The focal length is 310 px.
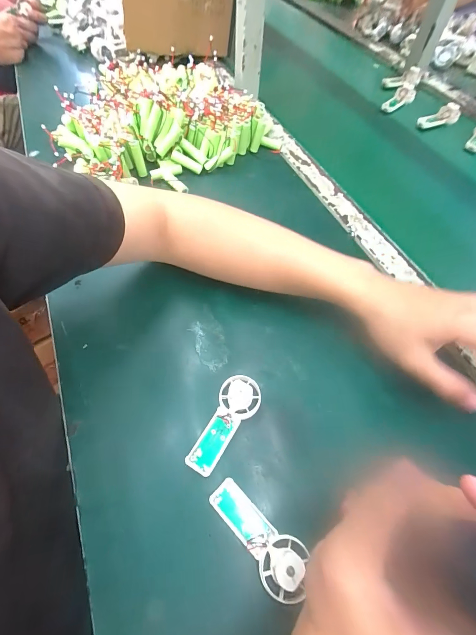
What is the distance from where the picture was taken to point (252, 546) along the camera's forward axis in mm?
239

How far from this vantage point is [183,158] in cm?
47.9

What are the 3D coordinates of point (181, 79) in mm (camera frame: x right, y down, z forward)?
(-107, -453, 592)

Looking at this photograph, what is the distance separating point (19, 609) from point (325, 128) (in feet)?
4.236

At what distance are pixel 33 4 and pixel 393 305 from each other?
99.3cm

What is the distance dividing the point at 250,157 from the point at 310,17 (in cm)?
90.6

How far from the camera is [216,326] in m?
0.348

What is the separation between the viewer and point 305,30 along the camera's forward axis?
1.017m

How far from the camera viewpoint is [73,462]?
0.276 meters

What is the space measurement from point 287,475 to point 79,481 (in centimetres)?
18.1

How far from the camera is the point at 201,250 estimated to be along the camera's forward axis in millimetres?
325

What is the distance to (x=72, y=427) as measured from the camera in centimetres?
29.1

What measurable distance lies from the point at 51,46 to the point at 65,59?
0.211ft

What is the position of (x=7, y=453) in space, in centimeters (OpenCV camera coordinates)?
(-18.4, 10.9, 24.8)

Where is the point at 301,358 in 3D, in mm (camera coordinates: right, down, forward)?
(66, 42, 323)

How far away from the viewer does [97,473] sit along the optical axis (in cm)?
27.3

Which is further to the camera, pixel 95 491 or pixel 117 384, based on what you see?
pixel 117 384

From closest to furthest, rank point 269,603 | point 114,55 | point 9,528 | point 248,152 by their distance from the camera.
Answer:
point 269,603
point 9,528
point 248,152
point 114,55

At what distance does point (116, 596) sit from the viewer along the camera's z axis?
0.232 metres

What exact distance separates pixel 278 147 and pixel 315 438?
477 mm

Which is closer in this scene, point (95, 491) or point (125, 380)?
point (95, 491)

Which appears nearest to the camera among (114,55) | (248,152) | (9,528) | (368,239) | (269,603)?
(269,603)

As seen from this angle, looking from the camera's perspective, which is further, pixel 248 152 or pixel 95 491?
pixel 248 152
